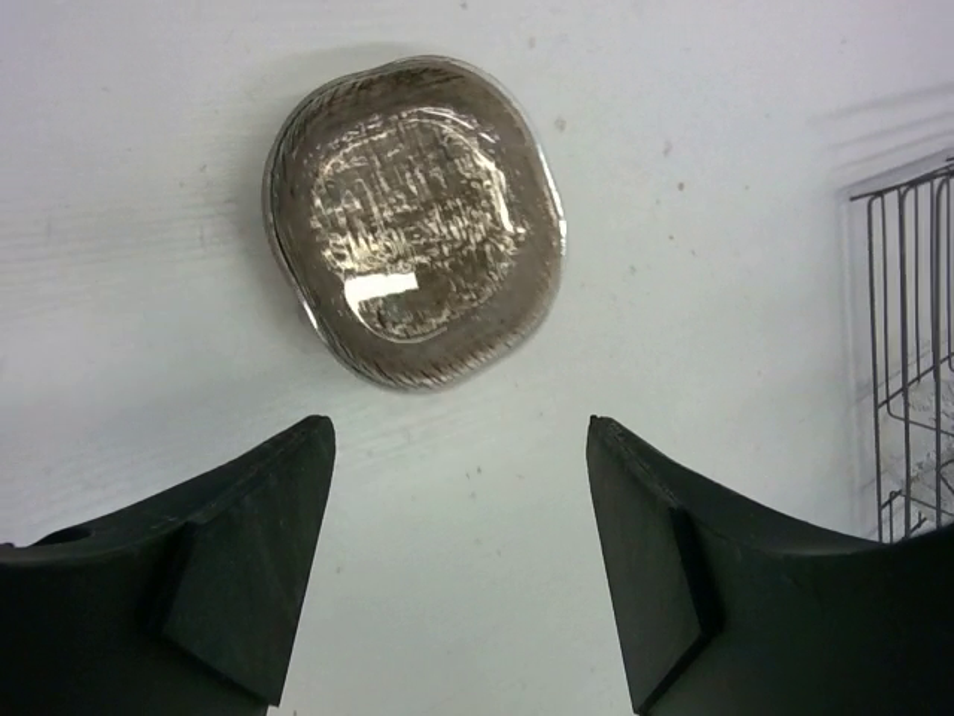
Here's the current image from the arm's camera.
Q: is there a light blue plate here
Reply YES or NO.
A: NO
